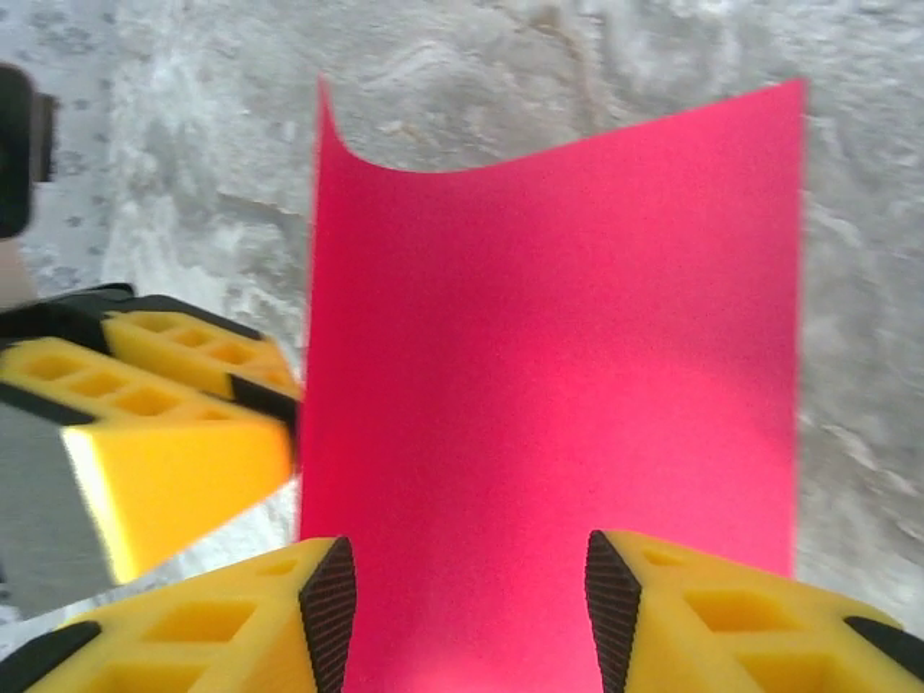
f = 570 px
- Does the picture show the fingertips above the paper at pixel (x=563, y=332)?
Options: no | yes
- no
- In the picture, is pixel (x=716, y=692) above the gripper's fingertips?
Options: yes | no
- no
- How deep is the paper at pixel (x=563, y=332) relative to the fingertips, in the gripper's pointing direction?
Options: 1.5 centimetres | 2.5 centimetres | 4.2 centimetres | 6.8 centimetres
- 6.8 centimetres
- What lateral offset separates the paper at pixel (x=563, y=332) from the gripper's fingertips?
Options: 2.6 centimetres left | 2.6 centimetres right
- 2.6 centimetres right
